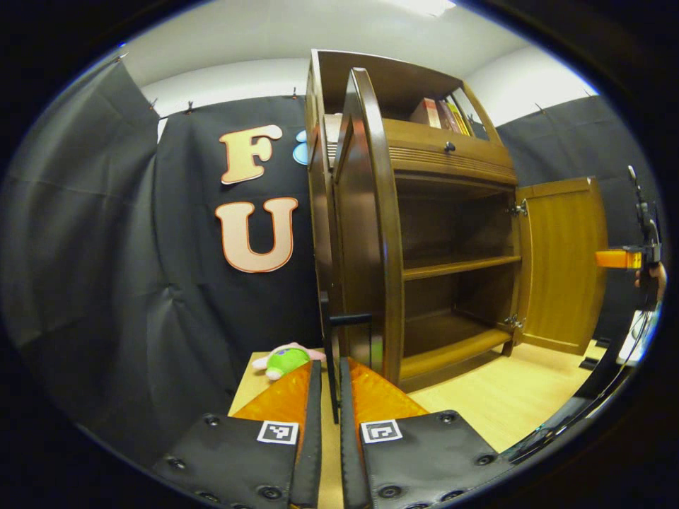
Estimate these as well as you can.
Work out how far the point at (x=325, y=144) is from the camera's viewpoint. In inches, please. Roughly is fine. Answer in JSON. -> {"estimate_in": 15}
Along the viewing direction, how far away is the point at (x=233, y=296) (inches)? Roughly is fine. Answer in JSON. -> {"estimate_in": 33}
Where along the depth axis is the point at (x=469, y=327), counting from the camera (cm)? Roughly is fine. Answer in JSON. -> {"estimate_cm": 69}
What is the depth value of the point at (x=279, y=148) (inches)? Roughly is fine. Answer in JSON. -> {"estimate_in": 32}
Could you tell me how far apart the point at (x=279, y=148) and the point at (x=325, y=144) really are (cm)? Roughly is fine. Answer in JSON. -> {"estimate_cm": 55}
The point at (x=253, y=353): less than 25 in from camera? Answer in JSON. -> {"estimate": false}
